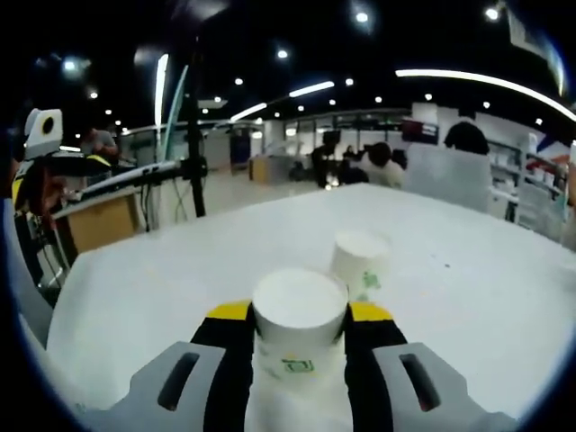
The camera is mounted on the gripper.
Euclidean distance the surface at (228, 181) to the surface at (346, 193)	540.8 cm
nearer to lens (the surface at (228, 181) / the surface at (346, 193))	the surface at (346, 193)
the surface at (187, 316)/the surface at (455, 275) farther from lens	the surface at (455, 275)
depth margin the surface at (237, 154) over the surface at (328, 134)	88.5 cm
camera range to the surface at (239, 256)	28.7 cm
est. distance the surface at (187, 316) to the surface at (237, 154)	578.3 cm
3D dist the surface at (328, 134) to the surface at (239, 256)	476.3 cm
